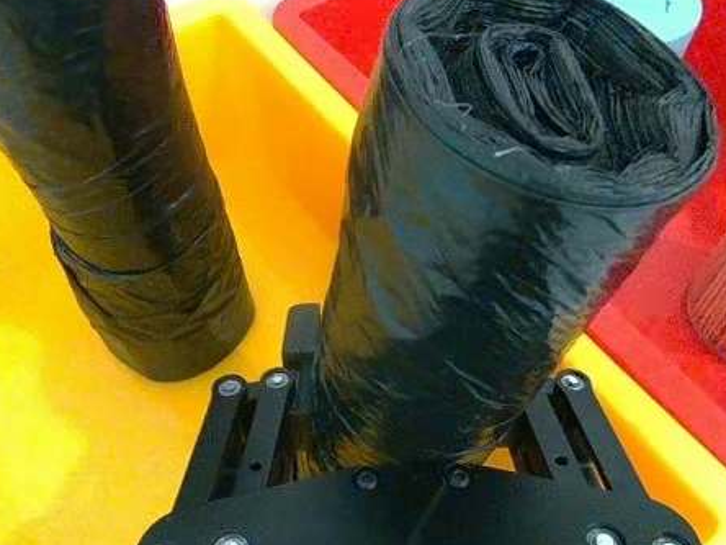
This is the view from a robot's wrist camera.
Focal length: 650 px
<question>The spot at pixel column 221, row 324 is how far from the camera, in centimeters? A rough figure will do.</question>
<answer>Approximately 21 centimeters.</answer>
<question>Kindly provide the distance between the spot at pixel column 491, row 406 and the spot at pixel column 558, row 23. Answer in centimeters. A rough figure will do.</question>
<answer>Approximately 6 centimeters.</answer>
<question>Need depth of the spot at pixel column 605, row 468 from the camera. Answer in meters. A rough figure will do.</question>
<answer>Approximately 0.13 meters.</answer>
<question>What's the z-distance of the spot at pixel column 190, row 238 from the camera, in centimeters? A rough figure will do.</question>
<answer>Approximately 17 centimeters.</answer>
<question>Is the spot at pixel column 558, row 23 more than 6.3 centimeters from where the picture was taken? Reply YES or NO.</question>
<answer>YES.</answer>
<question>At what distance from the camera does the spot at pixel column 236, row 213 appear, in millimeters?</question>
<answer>Approximately 260 millimeters.</answer>
